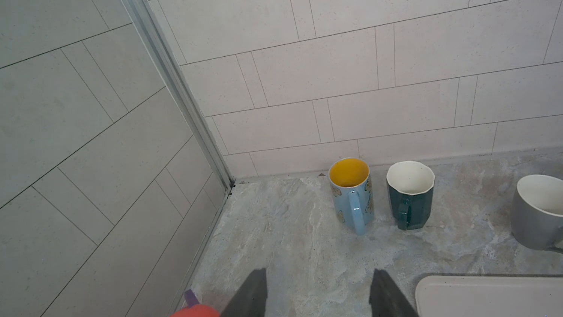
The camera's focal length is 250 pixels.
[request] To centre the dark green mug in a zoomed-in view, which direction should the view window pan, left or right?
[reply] right
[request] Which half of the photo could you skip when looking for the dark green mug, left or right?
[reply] left
